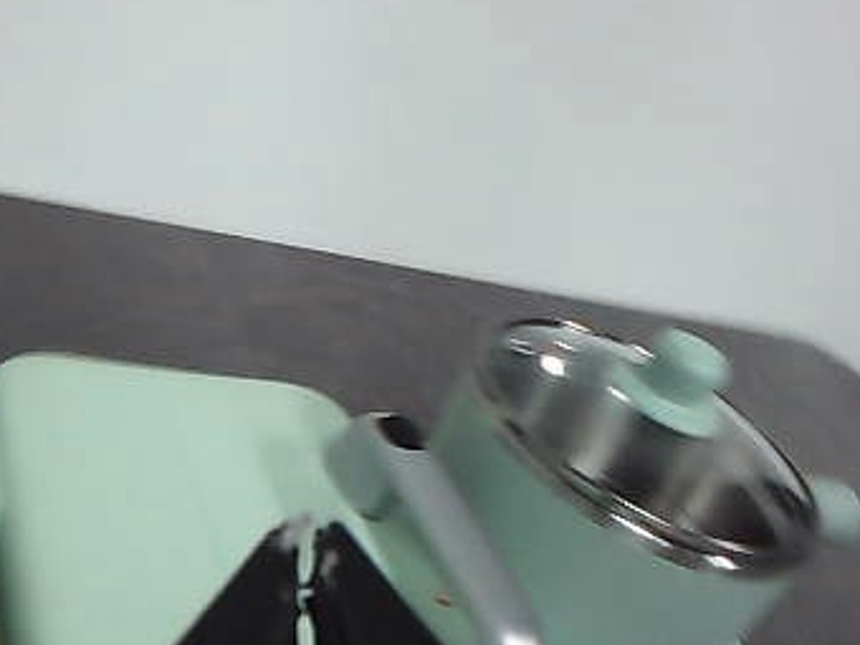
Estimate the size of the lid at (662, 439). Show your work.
Real size ≈ 15.1 cm
Opposite edges: (514, 324), (807, 552)
Size in the image = √((807 - 514)² + (552 - 324)²) = 371 px
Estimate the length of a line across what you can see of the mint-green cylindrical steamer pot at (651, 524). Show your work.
Real size ≈ 15.1 cm
Opposite edges: (474, 353), (742, 636)
Size in the image = √((742 - 474)² + (636 - 353)²) = 390 px
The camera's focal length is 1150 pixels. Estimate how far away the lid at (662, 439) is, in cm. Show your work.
Distance = focal length × real size / size in the image = 1150 × 15.1 / 371 = 46.8 cm
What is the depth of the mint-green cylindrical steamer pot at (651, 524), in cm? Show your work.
Distance = focal length × real size / size in the image = 1150 × 15.1 / 390 = 44.5 cm
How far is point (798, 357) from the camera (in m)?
1.091
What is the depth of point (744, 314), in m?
1.118
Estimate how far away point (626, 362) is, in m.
0.500
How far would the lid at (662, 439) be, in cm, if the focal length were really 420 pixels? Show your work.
Distance = focal length × real size / size in the image = 420 × 15.1 / 371 = 17.1 cm
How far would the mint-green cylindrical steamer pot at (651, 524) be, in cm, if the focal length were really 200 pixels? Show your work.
Distance = focal length × real size / size in the image = 200 × 15.1 / 390 = 7.7 cm
